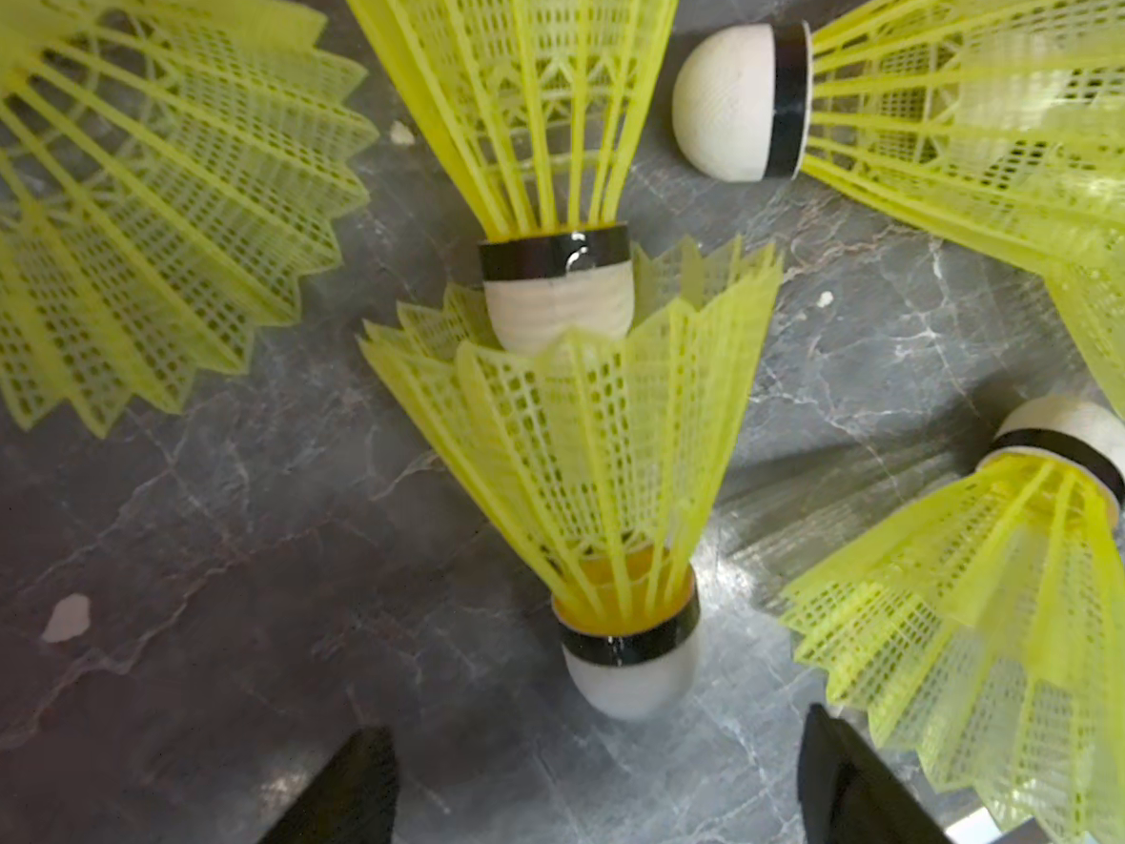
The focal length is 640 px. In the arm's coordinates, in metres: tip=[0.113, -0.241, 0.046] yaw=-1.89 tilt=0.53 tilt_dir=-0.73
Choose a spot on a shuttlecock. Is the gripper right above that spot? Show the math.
Shuttlecock: pixel (967, 620)
Where the gripper would land: (574, 695)
Error right in the picture ≈ 0.054 m
Error up in the picture ≈ 0.017 m
Picture right, in the arm's axes = (cos(yaw), sin(yaw)) = (cos(-1.89), sin(-1.89)) = (-0.314, -0.949)
Picture up, in the arm's axes = (-sin(yaw), cos(yaw)) = (0.949, -0.314)
Move = error right × picture right + error up × picture up = 0.054 × (-0.314, -0.949) + 0.017 × (0.949, -0.314) = (-0.001, -0.057) m
New position = tip + move = (0.113, -0.241) + (-0.001, -0.057) = (0.112, -0.298) m
Distance to move = √((-0.001)² + (-0.057)²) = 0.057 m
Lined up (within 0.02 m)? 0.057 ≥ 0.02, so no
